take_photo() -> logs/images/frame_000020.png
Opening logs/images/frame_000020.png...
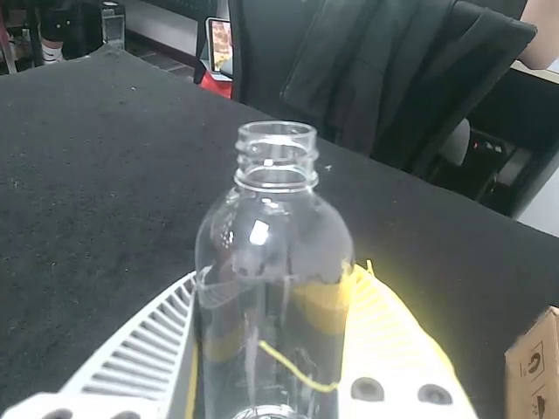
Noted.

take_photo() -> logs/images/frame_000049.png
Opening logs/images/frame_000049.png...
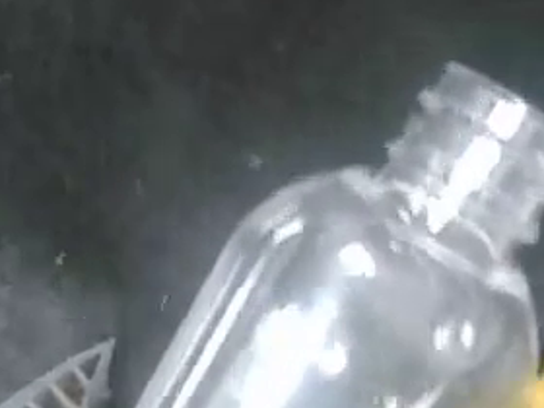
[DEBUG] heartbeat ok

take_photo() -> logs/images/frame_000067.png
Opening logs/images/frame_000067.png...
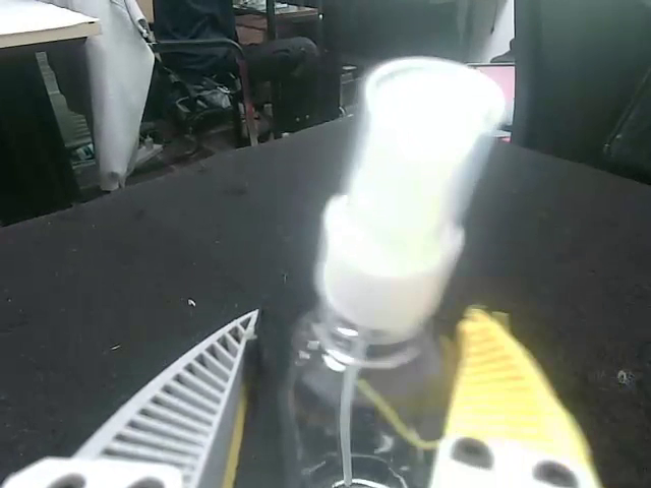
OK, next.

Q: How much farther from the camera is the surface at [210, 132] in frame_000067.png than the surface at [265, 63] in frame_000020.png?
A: 117.9 cm.
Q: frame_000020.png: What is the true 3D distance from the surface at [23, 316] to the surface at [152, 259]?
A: About 9.1 cm.
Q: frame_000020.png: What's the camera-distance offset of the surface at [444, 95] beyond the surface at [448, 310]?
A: About 25.6 cm.
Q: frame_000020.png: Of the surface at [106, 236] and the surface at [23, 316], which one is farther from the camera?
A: The surface at [106, 236].
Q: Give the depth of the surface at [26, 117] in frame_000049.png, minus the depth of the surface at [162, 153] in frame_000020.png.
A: -30.0 cm.
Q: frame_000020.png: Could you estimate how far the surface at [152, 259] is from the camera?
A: About 31.0 cm.
